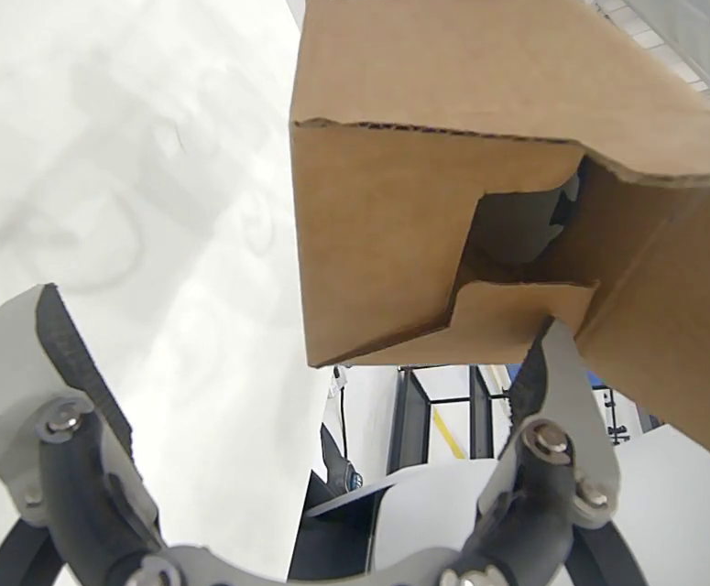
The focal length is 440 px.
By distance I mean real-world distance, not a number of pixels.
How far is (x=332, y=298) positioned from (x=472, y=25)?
74 mm

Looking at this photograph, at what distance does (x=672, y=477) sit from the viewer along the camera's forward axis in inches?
15.05

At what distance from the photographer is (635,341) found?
0.357 ft

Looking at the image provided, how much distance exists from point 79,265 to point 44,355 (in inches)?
7.30

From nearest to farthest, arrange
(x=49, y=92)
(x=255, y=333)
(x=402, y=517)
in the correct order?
(x=49, y=92) → (x=255, y=333) → (x=402, y=517)

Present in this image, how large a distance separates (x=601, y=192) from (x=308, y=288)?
78 mm

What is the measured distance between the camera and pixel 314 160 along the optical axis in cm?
7.9

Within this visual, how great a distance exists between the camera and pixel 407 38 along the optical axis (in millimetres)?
101

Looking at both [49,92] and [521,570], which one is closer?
[521,570]

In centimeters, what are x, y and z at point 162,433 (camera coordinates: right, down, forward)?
(-12.1, 8.9, 26.6)

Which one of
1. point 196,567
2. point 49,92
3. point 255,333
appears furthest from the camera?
point 255,333

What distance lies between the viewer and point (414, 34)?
0.102m

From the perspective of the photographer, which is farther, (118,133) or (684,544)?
(684,544)

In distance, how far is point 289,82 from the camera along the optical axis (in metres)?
0.535

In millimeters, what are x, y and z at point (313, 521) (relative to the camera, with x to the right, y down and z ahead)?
(-68, 380, 716)

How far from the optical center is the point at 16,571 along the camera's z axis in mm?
66

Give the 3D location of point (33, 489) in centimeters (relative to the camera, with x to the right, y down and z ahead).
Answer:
(-5.6, 3.4, 6.9)

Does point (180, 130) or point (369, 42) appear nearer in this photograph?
point (369, 42)

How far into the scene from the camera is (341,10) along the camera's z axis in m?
0.116

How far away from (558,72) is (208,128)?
1.104 ft

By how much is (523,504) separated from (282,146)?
1.552ft

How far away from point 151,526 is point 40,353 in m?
0.038

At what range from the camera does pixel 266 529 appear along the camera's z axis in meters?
0.345
